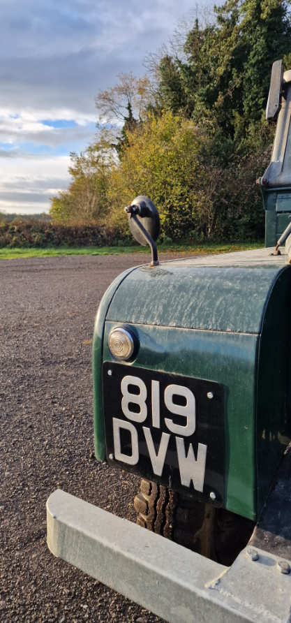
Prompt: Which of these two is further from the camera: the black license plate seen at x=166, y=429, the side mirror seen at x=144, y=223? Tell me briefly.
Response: The side mirror, I'd say.

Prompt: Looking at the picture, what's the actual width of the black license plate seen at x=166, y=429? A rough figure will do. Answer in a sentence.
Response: My estimate is 24 centimetres.

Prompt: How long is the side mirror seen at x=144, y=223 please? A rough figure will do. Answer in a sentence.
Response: That's around 16 centimetres.

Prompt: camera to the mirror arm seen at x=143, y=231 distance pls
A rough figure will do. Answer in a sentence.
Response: The depth is 123 centimetres.

